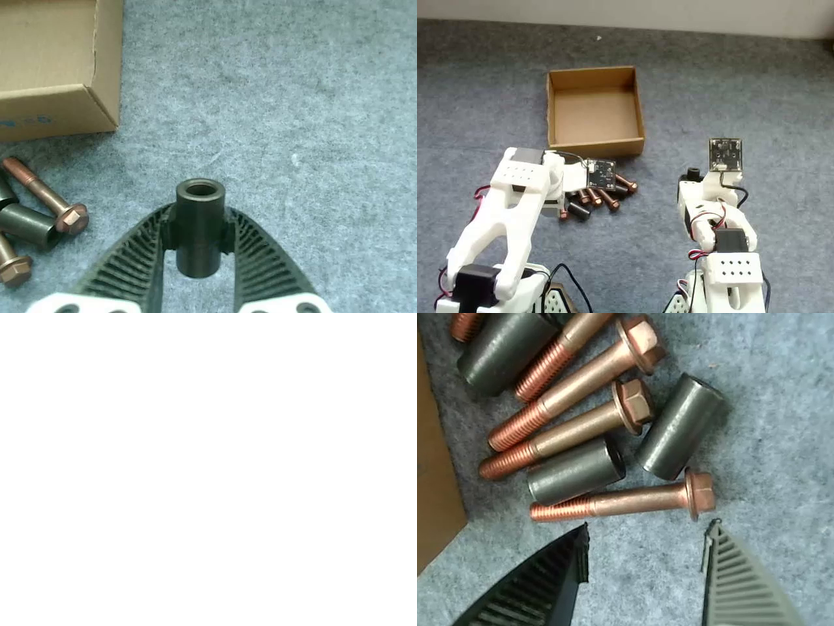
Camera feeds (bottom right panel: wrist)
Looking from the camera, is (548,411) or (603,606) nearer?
(548,411)

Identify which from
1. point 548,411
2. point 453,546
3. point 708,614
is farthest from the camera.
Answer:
point 453,546

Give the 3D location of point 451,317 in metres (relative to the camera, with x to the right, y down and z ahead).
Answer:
(-0.063, -0.055, 0.131)

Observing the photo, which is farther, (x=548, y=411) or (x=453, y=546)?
(x=453, y=546)

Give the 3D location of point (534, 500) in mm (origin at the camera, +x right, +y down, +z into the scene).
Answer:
(-39, 14, 154)

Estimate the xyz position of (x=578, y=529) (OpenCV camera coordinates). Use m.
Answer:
(-0.016, 0.021, 0.123)

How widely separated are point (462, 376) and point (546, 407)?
3.8 centimetres

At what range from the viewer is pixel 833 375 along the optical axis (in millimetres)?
125

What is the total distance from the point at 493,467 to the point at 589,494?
4.0 cm

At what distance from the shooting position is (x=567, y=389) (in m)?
0.126

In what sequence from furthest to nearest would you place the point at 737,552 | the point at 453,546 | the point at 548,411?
the point at 453,546 > the point at 548,411 > the point at 737,552

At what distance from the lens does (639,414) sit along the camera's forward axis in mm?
120

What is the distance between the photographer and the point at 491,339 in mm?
119

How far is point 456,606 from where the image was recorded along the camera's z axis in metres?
0.182

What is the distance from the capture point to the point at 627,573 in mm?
162

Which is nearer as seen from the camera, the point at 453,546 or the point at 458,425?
the point at 458,425

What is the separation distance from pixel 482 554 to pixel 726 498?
11.3 centimetres

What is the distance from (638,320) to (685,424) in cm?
3.6

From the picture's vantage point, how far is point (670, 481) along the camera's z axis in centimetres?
14.4

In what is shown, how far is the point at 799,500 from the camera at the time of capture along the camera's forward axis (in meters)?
0.142

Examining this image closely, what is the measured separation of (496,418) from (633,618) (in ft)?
0.361

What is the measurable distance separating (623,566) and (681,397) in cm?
8.1

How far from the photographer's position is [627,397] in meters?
0.120
